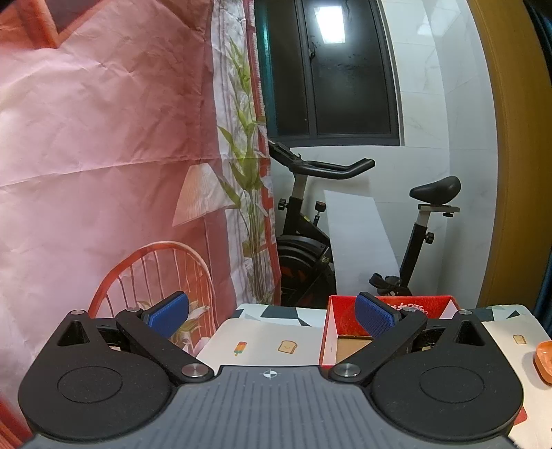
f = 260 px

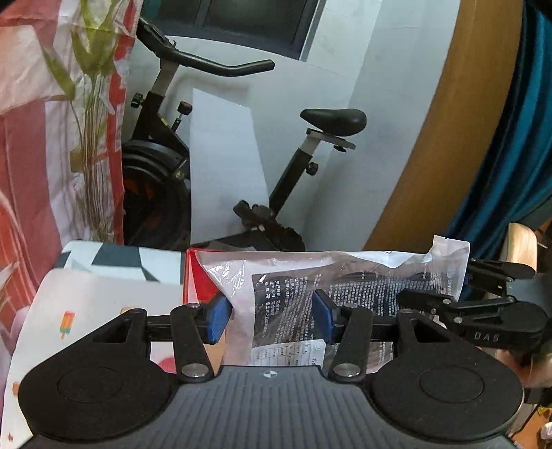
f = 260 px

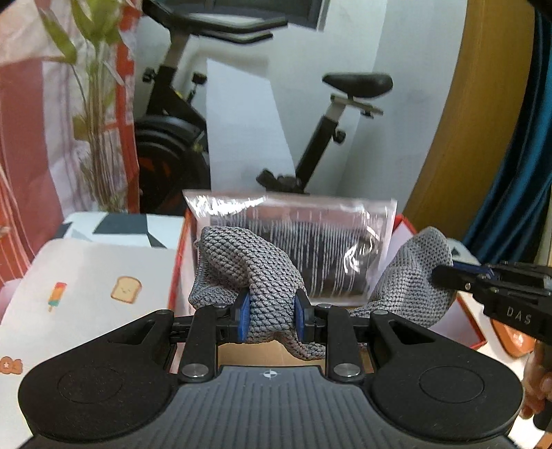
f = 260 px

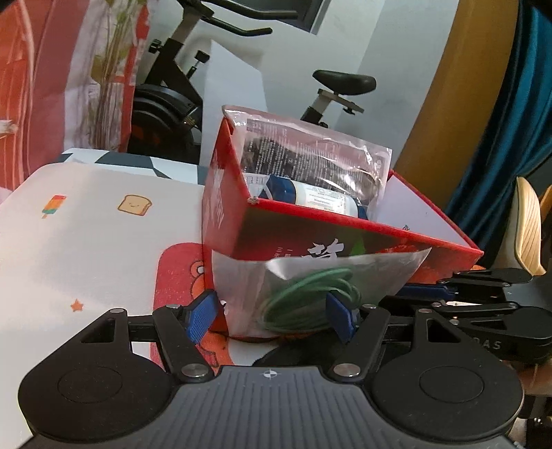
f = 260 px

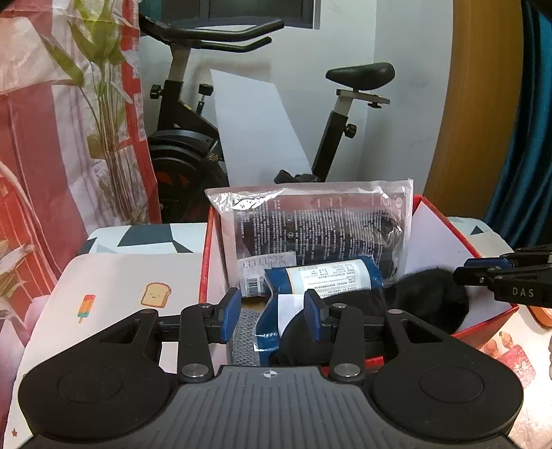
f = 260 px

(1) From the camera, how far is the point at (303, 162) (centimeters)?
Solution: 92.5 cm
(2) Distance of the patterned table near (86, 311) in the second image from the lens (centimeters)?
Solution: 33.7 cm
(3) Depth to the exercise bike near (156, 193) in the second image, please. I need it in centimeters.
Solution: 88.2 cm
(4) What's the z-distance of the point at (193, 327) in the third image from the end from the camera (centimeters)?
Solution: 8.3 cm
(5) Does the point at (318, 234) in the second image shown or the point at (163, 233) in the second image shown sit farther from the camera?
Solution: the point at (318, 234) in the second image shown
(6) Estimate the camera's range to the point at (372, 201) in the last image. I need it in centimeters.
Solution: 30.1 cm
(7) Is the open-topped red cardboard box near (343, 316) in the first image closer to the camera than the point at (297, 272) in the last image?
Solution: no
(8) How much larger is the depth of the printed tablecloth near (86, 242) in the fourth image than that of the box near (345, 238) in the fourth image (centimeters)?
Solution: 5.7 cm
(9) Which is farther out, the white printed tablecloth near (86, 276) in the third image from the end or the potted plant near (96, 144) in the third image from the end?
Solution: the potted plant
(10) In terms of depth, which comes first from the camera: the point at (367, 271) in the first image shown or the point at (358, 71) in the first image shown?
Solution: the point at (367, 271) in the first image shown
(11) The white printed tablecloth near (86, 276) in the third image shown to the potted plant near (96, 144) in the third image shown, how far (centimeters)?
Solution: 33.6 cm
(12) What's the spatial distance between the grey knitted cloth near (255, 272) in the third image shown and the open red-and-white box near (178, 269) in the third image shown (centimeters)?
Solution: 9.8 cm
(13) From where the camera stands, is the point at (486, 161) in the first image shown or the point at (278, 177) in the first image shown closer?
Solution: the point at (486, 161) in the first image shown
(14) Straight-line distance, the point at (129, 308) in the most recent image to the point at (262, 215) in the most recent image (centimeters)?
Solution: 22.5 cm
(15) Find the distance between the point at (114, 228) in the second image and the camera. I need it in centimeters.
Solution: 70.9 cm
